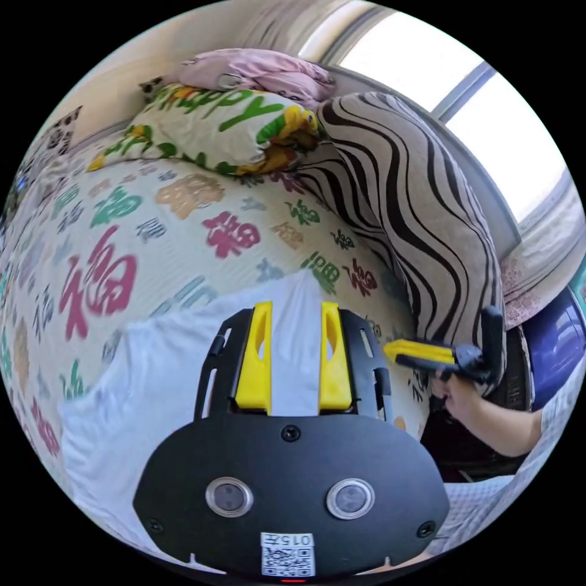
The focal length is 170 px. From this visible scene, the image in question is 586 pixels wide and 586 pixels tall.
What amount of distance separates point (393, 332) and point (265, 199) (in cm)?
53.4

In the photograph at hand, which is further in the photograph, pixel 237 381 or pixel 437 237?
pixel 437 237

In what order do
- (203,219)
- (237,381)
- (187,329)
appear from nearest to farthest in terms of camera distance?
(237,381) < (187,329) < (203,219)

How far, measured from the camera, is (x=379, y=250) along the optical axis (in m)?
0.56

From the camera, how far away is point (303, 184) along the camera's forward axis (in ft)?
1.86

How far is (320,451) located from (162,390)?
25.8cm

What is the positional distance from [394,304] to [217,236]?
54.5cm

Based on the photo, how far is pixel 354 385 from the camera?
6.6 cm

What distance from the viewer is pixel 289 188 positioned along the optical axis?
0.52 m

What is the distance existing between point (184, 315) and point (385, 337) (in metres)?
0.46

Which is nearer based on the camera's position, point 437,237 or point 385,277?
point 437,237

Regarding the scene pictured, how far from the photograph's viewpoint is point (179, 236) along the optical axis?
0.29 m

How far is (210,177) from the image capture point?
0.40 meters

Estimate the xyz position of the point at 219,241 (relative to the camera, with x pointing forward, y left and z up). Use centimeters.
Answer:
(32.5, 16.4, 11.9)

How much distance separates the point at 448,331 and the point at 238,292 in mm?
461

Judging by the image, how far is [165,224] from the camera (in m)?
0.28

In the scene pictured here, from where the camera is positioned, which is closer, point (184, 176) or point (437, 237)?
point (437, 237)

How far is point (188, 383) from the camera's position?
0.20 metres

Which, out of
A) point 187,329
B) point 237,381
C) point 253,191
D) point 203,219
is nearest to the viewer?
point 237,381

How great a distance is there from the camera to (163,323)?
218 millimetres

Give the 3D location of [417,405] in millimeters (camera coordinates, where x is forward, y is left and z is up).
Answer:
(367, -346, -308)

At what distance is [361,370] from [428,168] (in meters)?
0.44

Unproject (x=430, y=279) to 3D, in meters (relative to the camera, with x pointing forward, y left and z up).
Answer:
(0.308, -0.290, 0.041)
